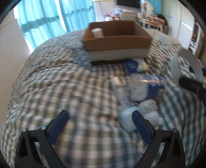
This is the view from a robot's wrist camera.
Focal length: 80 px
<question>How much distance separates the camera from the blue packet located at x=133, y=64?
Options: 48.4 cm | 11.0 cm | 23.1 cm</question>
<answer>23.1 cm</answer>
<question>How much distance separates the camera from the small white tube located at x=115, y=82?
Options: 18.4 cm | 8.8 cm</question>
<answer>18.4 cm</answer>
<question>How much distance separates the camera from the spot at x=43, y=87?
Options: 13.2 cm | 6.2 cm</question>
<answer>13.2 cm</answer>
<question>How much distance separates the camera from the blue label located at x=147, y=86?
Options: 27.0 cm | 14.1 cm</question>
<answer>14.1 cm</answer>
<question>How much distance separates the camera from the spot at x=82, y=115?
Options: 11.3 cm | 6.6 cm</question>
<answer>11.3 cm</answer>
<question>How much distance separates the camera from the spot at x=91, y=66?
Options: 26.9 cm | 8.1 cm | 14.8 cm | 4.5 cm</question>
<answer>26.9 cm</answer>
